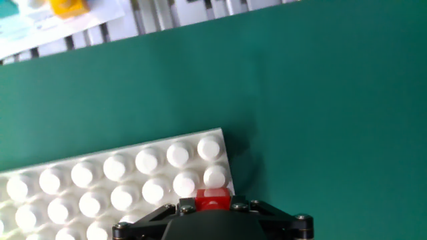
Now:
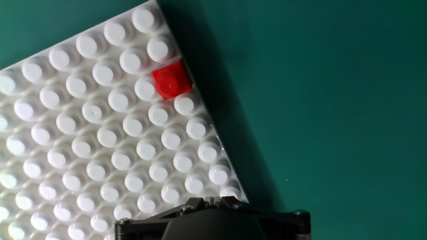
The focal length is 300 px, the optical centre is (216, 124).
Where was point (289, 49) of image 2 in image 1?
[327, 207]
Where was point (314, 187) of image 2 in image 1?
out of view
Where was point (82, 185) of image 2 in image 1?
out of view
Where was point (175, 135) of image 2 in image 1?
out of view
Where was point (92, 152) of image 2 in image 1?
out of view
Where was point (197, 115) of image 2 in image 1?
out of view
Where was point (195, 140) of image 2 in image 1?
out of view
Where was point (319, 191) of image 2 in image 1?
out of view
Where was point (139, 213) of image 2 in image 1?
out of view
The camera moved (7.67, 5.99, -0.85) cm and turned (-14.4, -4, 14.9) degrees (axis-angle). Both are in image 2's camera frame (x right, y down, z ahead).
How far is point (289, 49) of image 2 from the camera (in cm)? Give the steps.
Same point in image 1: (327, 207)
Lens distortion: small
Without the rotation = (327, 207) rotated by (14.4, 4, -14.9) degrees = (356, 98)
Shift in x = 356 − 289 = 67 px
Pixels from centre = 356 − 216 = 140 px
Depth = (focal length × move right − pixels from centre × move ahead) / shift = (300 × 7.67 − 140 × (-0.85)) / 67 = (2301 − (-119)) / 67 = 2420 / 67 = 36.1 cm
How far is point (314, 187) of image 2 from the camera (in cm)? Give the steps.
Same point in image 1: out of view, so can't triangulate
Depth ≈ 42.5 cm
